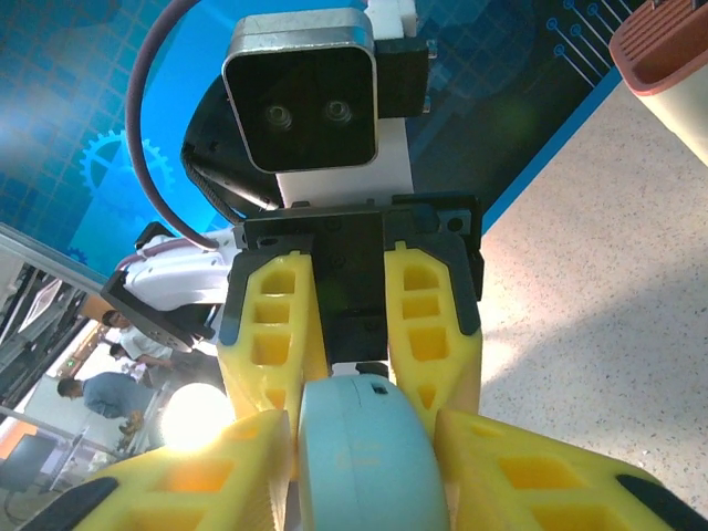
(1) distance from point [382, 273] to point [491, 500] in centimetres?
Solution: 11.0 centimetres
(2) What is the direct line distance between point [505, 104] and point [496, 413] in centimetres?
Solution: 52.2 centimetres
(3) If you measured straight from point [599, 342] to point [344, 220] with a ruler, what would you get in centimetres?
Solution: 42.4 centimetres
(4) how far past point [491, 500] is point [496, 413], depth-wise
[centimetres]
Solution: 47.5 centimetres
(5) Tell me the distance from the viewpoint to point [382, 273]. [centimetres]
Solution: 16.3 centimetres
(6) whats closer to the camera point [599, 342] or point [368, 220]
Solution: point [368, 220]
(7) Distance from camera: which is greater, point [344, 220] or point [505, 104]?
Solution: point [505, 104]
